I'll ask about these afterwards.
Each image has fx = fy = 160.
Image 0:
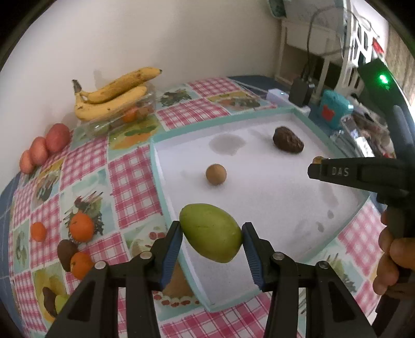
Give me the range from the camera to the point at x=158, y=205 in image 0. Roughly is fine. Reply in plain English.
Around 192 mm.

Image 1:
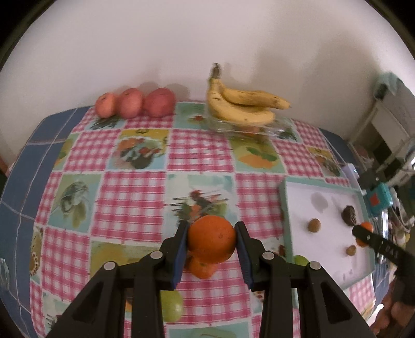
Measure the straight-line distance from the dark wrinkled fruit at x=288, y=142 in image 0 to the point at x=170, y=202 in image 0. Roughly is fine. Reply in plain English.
roughly 192 mm

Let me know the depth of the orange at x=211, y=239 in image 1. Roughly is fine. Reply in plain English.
It's 94 mm away.

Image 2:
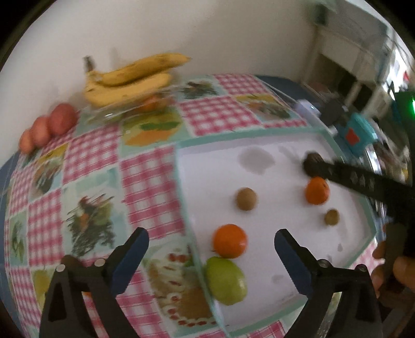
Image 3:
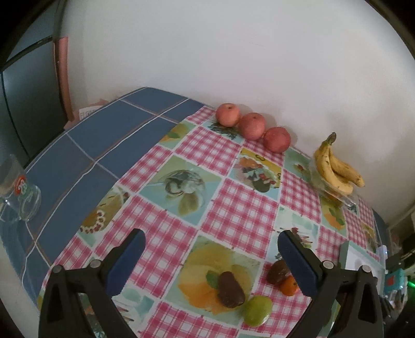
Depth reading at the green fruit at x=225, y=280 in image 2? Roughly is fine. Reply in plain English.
Depth: 118 mm.

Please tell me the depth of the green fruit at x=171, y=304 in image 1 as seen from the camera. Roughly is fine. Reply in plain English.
About 140 mm.

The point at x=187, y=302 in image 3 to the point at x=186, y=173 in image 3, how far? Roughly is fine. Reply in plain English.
Roughly 223 mm in a straight line.

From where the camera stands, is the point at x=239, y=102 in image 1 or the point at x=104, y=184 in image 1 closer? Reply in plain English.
Closer: the point at x=104, y=184 in image 1

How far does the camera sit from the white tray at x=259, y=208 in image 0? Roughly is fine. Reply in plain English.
The camera is 184 mm from the white tray at x=259, y=208 in image 0.

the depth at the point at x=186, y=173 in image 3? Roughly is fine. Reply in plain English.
About 301 mm.

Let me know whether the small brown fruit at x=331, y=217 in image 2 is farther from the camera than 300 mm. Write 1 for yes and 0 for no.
0

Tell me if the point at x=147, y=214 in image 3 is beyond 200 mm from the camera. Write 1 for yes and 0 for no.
1

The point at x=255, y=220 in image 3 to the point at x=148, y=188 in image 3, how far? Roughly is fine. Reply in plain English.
It comes to 198 mm.

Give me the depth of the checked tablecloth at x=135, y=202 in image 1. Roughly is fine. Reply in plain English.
It's 234 mm away.

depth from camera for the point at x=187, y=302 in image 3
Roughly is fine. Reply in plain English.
171 mm, roughly.

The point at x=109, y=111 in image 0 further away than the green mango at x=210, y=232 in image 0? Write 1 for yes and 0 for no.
1

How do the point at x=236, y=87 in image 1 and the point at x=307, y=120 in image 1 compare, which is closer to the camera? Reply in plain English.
The closer one is the point at x=236, y=87 in image 1.

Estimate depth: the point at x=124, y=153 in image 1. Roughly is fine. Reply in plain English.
Estimated at 275 mm.

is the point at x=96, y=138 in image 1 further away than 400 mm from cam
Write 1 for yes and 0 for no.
0

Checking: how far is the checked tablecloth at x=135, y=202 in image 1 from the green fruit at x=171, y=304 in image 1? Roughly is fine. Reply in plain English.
162 mm or so.

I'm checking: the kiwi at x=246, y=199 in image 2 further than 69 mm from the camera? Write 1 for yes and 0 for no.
1

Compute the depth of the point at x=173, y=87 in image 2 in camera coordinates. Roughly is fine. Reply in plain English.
Close to 228 mm.

